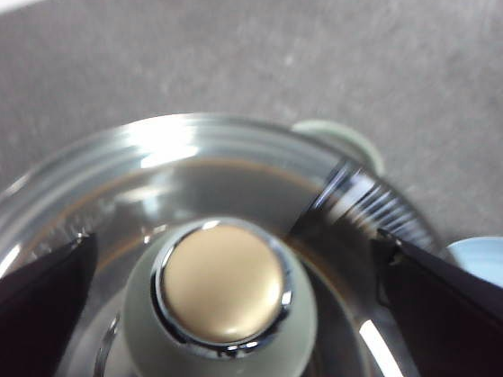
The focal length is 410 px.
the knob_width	39 mm
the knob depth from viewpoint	134 mm
